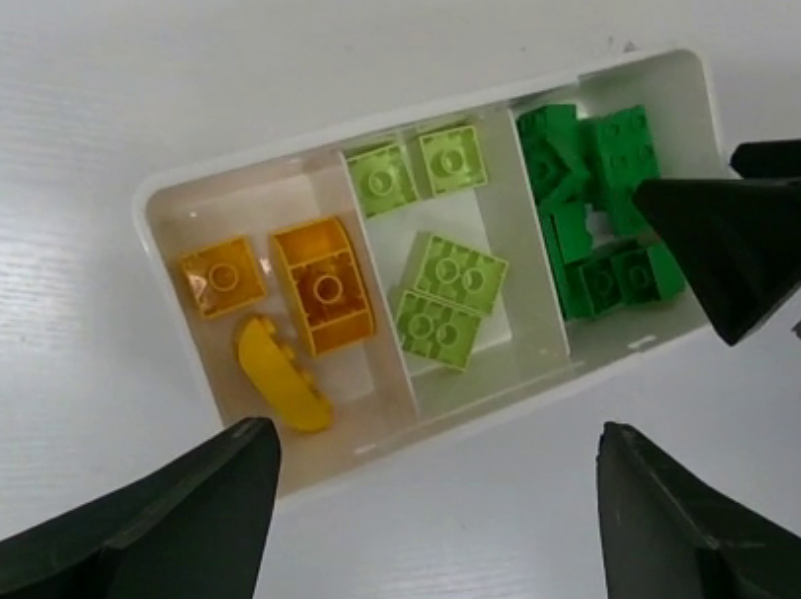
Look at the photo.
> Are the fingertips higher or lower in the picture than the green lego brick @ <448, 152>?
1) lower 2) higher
1
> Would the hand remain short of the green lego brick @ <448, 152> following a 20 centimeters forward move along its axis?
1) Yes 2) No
1
